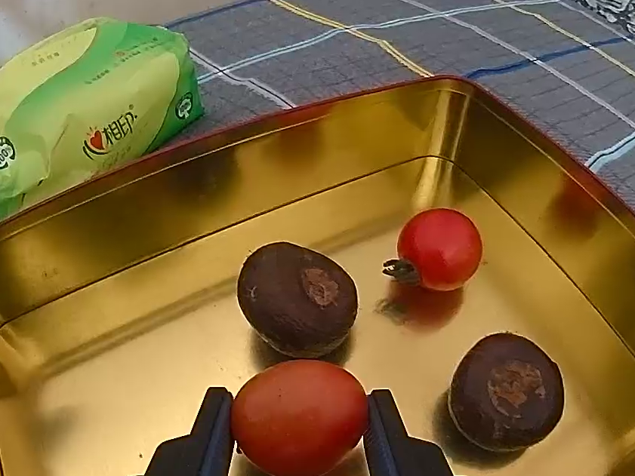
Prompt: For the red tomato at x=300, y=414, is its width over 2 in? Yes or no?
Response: No.

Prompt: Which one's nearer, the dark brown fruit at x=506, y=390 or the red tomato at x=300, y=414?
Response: The red tomato.

